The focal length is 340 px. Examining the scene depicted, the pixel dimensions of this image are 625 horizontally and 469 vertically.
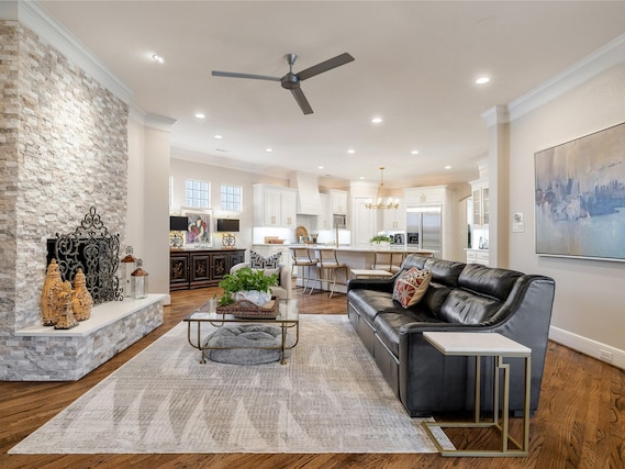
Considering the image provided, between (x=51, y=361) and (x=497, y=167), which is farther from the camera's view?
(x=497, y=167)

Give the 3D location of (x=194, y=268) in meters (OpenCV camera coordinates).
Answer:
(-2.60, 0.75, 7.43)

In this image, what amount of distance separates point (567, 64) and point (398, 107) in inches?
76.1

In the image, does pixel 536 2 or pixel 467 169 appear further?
pixel 467 169

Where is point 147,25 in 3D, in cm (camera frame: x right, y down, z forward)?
(-148, -187, 301)

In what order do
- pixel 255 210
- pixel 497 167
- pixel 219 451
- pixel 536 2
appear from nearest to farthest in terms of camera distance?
pixel 219 451
pixel 536 2
pixel 497 167
pixel 255 210

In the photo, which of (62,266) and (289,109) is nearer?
(62,266)

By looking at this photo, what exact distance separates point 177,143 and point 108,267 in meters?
3.73

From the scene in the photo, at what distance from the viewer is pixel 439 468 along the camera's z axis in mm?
1747

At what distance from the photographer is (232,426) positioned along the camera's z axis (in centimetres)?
210

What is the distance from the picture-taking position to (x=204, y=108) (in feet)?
16.2

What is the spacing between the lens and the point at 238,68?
12.4ft

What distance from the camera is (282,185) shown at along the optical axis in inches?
393

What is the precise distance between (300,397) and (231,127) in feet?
15.4

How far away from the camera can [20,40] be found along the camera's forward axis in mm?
2780

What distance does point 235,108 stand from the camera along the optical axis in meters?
4.89

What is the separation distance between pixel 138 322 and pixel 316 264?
370cm

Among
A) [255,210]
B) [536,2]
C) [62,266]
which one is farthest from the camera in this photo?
[255,210]

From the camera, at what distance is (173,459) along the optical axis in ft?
5.86

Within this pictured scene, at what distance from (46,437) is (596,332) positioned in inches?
185

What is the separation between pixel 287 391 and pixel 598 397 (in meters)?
2.39

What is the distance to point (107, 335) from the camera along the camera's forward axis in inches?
126

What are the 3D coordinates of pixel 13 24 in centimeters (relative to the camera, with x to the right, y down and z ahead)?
(-246, -173, 277)
